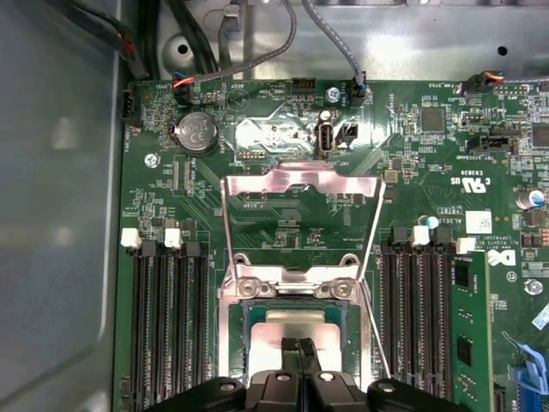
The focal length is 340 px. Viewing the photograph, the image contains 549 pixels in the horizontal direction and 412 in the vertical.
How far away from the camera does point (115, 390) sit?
16.9 centimetres

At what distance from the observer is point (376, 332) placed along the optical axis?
0.168 metres

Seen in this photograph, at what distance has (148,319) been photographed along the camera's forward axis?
170 millimetres

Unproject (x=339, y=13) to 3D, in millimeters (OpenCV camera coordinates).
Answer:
(39, -116, 198)

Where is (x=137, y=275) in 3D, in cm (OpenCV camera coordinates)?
(-6.8, 3.2, 16.9)

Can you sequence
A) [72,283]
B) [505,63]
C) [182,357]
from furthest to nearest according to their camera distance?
[505,63]
[182,357]
[72,283]

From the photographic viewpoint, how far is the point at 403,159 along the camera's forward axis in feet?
0.580

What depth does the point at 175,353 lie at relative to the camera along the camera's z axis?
0.169m

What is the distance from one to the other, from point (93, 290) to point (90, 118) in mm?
79

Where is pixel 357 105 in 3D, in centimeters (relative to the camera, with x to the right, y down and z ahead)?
(4.4, -5.5, 17.8)

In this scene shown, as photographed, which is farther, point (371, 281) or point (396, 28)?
point (396, 28)

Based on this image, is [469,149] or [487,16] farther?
[487,16]

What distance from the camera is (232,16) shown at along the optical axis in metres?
0.197

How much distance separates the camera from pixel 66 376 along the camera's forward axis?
0.137 m

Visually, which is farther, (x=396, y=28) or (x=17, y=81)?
(x=396, y=28)

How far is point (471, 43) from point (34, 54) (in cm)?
21.8

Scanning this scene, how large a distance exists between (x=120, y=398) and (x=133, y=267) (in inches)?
2.58

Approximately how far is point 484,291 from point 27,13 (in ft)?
0.659

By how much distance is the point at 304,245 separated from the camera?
17.3cm

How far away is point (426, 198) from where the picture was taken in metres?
0.175

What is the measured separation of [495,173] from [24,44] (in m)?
0.212

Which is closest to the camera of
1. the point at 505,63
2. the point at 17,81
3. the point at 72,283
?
the point at 17,81
